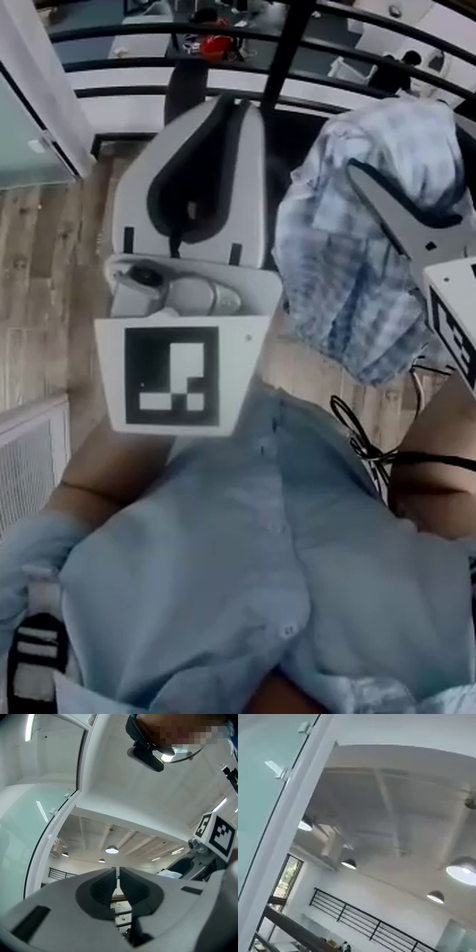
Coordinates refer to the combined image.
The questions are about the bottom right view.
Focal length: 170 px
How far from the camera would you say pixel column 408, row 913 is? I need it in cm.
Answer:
505.3 cm or so.
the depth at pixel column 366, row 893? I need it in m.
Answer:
I'd say 5.523 m.
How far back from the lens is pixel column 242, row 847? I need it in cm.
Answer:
Roughly 78.5 cm from the viewpoint.
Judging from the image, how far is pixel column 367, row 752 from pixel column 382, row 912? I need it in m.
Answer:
~5.099 m
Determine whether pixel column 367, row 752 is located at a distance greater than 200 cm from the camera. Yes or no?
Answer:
No
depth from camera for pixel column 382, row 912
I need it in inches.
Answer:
Depth: 204.5 in.
